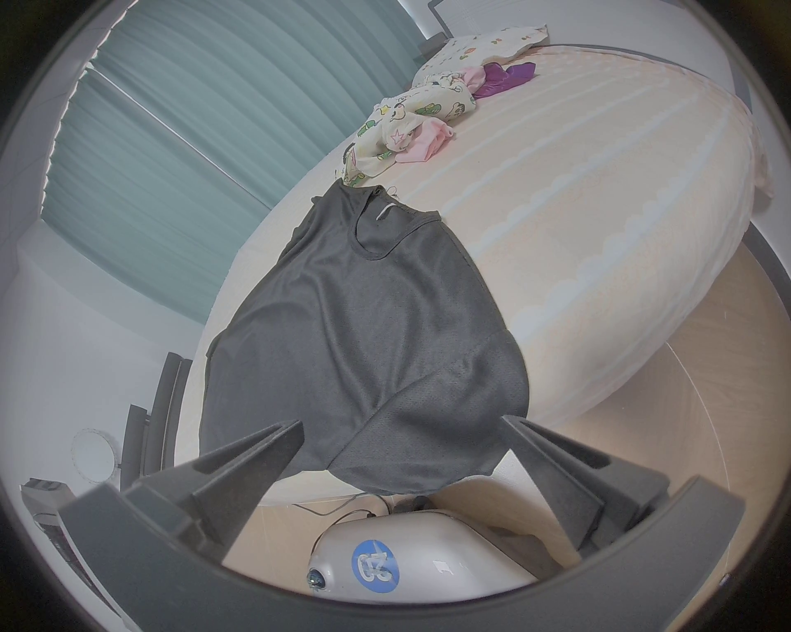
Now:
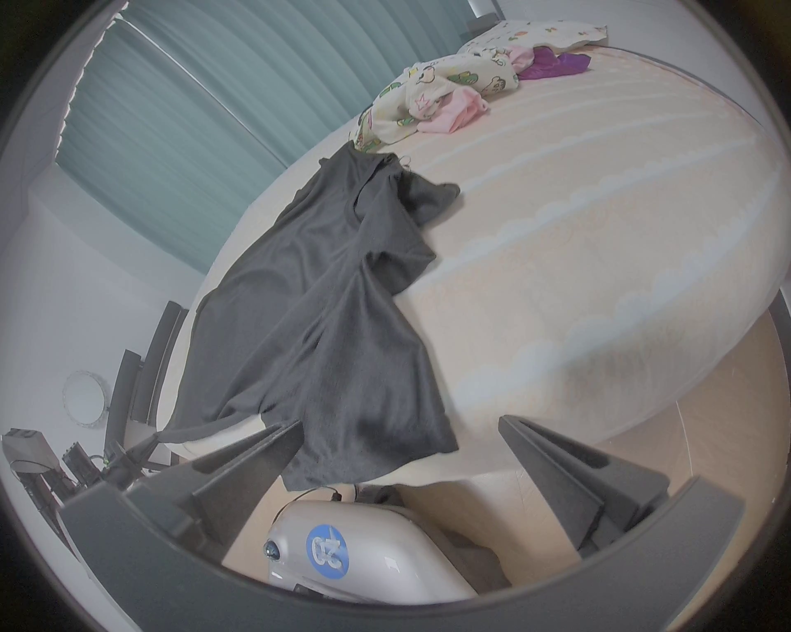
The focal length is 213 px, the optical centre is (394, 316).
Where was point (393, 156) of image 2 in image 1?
[380, 187]
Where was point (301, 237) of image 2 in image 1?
[310, 268]
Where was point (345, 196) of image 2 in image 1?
[344, 227]
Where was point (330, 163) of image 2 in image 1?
[324, 201]
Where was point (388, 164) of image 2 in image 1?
[377, 195]
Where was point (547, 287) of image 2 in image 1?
[525, 270]
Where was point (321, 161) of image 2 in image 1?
[314, 199]
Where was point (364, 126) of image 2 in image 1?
[349, 164]
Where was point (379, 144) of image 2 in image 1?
[363, 178]
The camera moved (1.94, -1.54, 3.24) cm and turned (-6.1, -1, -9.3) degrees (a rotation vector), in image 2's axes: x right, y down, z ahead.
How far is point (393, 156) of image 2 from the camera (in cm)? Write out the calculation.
Same point in image 1: (380, 187)
Lens distortion: too large to triangulate
Depth by eye ≈ 25.0 cm
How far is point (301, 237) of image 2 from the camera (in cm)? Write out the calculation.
Same point in image 1: (310, 268)
Lens distortion: too large to triangulate
Depth by eye ≈ 26.5 cm
